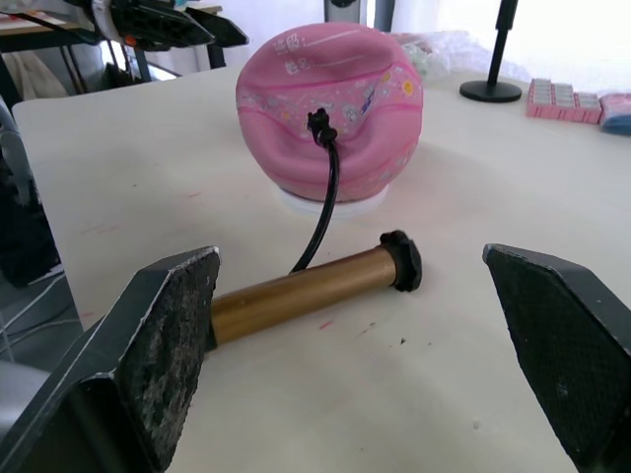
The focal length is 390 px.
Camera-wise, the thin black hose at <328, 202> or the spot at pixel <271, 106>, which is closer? thin black hose at <328, 202>
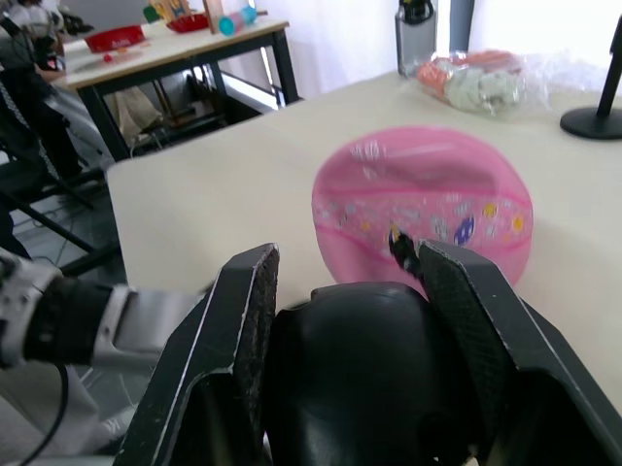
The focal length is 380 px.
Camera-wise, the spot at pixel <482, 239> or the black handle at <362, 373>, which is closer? black handle at <362, 373>
